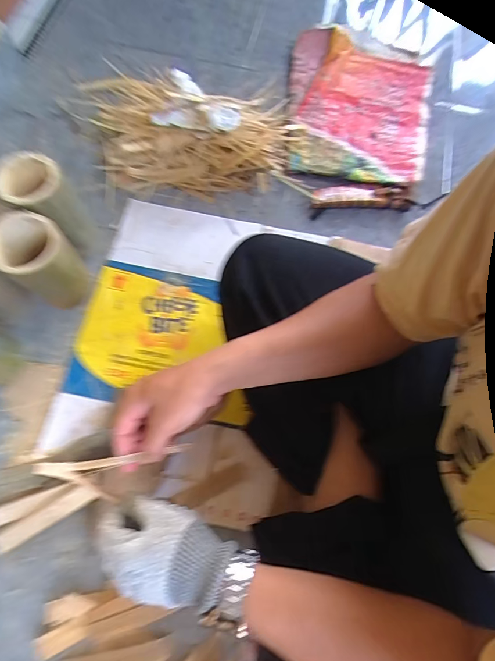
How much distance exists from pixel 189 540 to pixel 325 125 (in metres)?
0.84

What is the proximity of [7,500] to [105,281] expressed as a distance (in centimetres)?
38.7

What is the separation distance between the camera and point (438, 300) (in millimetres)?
345

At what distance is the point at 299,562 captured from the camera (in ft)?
1.41

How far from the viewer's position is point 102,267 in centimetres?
68.8

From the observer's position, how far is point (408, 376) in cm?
46.7

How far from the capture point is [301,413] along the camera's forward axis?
50.0 centimetres

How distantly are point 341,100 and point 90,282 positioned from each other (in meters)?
0.70

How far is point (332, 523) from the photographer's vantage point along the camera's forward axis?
1.481ft

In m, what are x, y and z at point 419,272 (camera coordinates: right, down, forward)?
(0.164, -0.055, 0.344)

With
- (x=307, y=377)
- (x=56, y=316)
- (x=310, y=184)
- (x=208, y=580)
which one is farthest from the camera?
(x=310, y=184)

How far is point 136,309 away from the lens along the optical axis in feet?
2.20

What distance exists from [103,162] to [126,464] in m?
0.64

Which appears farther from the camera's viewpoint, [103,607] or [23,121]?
[23,121]

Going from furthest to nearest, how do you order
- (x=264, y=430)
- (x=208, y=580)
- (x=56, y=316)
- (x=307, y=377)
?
(x=56, y=316) > (x=264, y=430) > (x=307, y=377) > (x=208, y=580)

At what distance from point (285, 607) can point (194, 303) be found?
18.88 inches

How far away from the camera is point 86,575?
1.726ft

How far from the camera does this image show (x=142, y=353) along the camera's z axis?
25.22 inches

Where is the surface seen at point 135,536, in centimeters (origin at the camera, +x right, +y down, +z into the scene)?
(-11.0, 20.1, 35.3)

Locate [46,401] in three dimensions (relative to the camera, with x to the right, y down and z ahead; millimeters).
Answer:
(-338, 120, 609)

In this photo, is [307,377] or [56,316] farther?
[56,316]

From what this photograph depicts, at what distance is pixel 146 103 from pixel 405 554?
0.90m

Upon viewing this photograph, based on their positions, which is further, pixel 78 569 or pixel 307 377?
pixel 78 569
